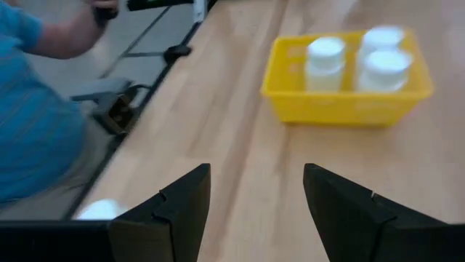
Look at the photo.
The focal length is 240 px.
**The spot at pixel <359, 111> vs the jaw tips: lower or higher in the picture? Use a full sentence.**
The spot at pixel <359, 111> is higher in the picture.

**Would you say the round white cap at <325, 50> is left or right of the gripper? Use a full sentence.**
Relative to the gripper, the round white cap at <325, 50> is on the right.

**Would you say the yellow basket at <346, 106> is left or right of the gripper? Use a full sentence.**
Relative to the gripper, the yellow basket at <346, 106> is on the right.

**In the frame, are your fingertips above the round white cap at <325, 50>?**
No.

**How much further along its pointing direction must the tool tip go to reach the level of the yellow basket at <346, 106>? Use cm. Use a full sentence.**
The fingertips would draw even with the yellow basket at <346, 106> after a forward move of 14.0 cm.

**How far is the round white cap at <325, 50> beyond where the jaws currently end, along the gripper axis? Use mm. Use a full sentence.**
Ignoring sideways offset, the round white cap at <325, 50> is ahead of the fingertips along the gripper's axis by 171 mm.

